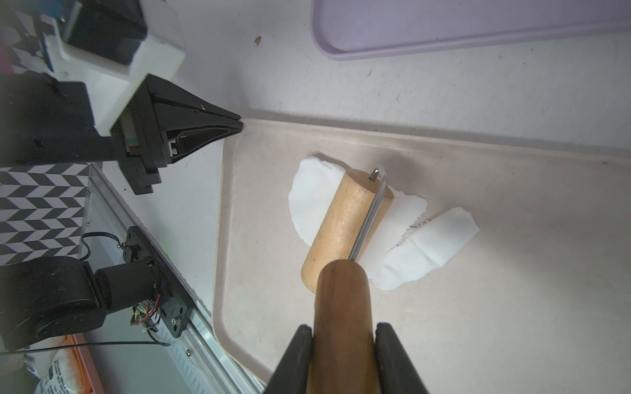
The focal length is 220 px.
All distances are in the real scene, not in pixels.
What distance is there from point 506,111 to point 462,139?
0.029m

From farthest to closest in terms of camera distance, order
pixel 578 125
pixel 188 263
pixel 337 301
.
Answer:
1. pixel 188 263
2. pixel 578 125
3. pixel 337 301

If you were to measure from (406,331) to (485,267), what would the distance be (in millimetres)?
79

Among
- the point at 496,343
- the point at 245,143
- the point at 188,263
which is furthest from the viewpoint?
the point at 188,263

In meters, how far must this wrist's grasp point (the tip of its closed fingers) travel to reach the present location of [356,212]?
0.072

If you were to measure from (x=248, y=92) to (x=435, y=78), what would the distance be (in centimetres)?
18.8

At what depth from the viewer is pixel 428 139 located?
167mm

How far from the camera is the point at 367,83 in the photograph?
0.186 meters

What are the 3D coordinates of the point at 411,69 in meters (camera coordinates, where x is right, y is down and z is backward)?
(0.066, -0.098, -0.171)

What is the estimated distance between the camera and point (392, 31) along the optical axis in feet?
0.571

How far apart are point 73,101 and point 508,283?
324 millimetres

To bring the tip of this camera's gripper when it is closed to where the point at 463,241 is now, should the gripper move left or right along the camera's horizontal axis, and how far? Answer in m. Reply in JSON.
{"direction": "right", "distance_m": 0.096}

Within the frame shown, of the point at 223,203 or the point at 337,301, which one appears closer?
the point at 337,301

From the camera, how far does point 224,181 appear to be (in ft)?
0.876

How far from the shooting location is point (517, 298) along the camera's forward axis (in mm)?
150

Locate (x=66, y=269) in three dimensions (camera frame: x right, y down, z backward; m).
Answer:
(-0.344, 0.079, -0.293)

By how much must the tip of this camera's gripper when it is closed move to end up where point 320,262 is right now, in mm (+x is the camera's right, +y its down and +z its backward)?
(-9, -11, -68)

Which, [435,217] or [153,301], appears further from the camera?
[153,301]

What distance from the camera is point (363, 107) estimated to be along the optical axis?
7.44 inches

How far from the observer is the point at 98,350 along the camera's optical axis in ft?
1.607

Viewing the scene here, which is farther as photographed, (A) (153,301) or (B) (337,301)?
(A) (153,301)

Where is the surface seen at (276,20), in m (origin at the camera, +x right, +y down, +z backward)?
(-0.049, -0.174, -0.224)

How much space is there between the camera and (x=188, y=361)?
340 millimetres

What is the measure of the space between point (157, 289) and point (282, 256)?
10.08 inches

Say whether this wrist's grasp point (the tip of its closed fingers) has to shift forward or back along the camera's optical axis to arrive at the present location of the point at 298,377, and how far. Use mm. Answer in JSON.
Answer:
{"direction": "back", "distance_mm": 32}

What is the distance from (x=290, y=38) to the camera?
0.714 feet

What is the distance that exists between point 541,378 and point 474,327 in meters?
0.045
